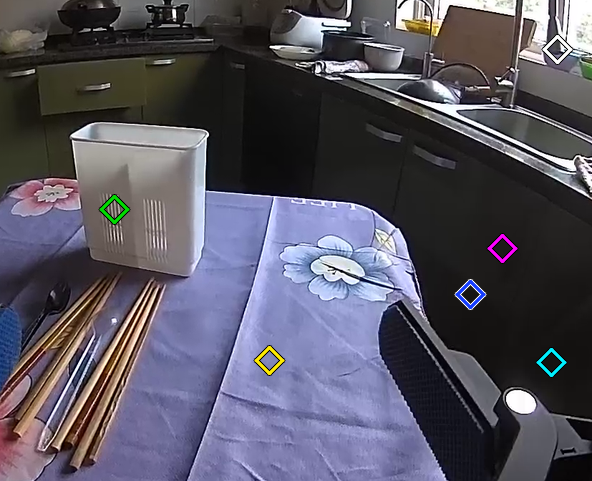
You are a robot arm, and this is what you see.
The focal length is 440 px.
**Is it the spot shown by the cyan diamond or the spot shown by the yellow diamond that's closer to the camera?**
The spot shown by the yellow diamond.

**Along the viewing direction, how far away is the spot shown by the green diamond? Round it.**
About 46 centimetres.

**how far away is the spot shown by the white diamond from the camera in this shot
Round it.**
About 89 centimetres.

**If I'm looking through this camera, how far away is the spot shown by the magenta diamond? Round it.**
About 83 centimetres.

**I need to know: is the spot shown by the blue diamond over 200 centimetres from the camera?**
No.

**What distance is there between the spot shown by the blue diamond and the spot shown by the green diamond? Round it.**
About 77 centimetres.

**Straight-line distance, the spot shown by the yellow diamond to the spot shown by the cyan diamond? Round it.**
About 64 centimetres.

